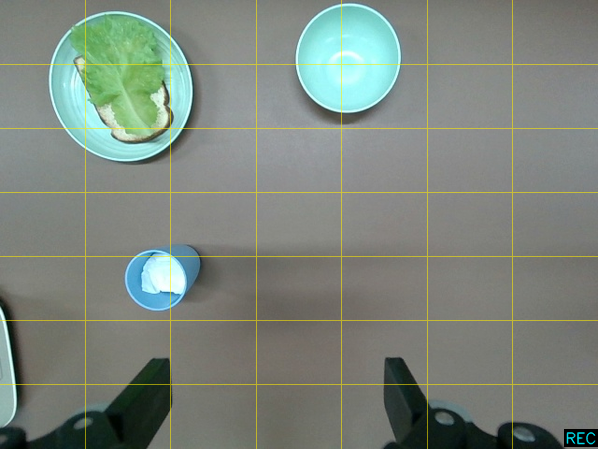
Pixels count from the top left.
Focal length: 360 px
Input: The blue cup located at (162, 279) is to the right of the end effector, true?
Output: no
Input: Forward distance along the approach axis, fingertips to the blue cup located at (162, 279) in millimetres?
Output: around 333 mm
